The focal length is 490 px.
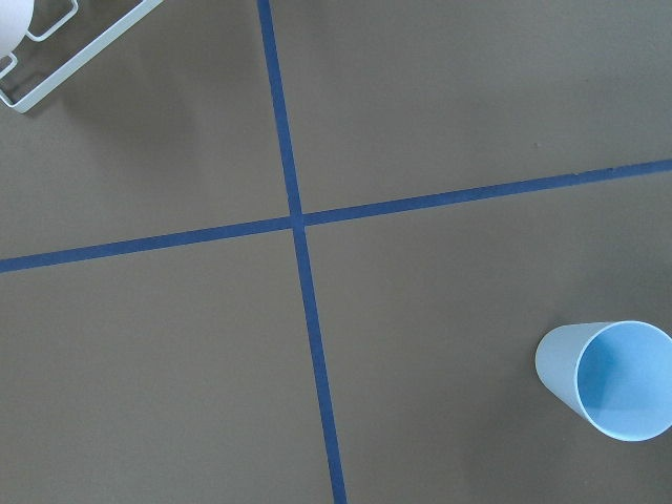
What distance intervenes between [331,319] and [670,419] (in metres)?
0.246

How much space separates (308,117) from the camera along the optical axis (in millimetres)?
400

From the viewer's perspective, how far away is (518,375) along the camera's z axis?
1.305ft

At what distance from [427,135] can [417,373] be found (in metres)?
0.194

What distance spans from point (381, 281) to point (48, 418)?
28.4 centimetres

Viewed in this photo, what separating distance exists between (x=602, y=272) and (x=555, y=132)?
0.122 metres

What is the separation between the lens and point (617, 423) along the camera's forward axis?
1.125 feet

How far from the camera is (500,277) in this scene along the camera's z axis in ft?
1.312

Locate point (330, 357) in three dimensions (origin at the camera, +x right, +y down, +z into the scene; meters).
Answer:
(-0.005, 0.083, 0.393)

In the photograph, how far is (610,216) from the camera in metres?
0.405

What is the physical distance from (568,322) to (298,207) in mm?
240

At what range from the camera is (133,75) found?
39.6 centimetres

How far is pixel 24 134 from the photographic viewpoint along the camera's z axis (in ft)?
1.283

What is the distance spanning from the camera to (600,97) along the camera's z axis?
16.11 inches

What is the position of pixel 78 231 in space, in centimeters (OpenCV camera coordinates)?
(-20.6, -1.9, 38.9)

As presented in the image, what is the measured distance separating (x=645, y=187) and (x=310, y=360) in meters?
0.313

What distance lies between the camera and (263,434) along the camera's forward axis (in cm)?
38.8

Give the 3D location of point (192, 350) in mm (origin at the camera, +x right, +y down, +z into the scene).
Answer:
(-114, 76, 389)

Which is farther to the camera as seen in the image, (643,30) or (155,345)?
(643,30)
